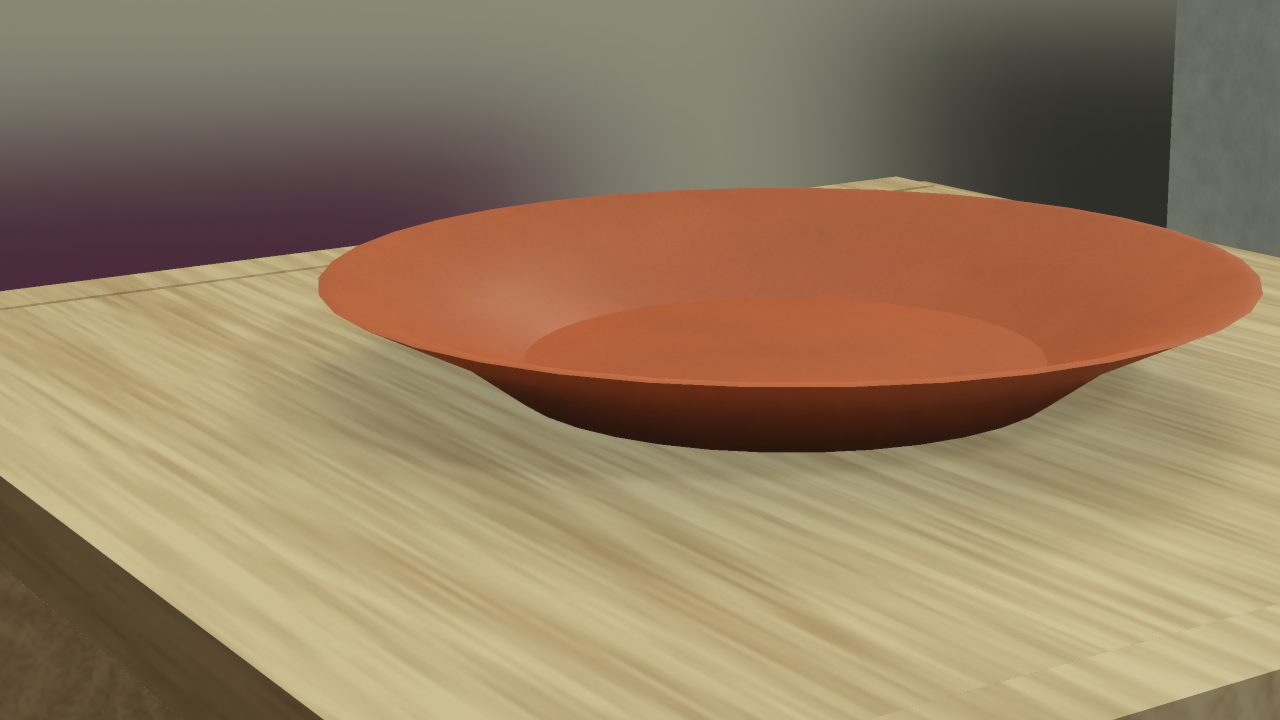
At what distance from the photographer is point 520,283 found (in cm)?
49.5

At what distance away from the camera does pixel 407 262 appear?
1.579 feet

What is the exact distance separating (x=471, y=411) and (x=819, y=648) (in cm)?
13.5

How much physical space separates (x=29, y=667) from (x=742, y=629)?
271 millimetres

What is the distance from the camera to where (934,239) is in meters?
0.518

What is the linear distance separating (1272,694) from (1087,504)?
7.4 centimetres

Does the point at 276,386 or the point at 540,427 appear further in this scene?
the point at 276,386

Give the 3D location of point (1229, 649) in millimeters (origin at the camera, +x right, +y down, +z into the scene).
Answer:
(79, 39, 314)

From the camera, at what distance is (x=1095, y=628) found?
1.062 ft

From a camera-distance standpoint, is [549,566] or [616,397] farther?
[616,397]

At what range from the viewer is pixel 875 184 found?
0.666 metres

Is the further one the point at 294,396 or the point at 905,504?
the point at 294,396

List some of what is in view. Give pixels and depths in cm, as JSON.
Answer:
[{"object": "plate", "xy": [789, 310], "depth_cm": 49.7}]

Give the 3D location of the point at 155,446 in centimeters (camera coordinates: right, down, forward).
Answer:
(-8.6, 1.5, 41.6)

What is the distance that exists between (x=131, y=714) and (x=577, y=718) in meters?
0.292

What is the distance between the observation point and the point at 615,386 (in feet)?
1.247

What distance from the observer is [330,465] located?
404mm

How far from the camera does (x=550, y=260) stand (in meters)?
0.507
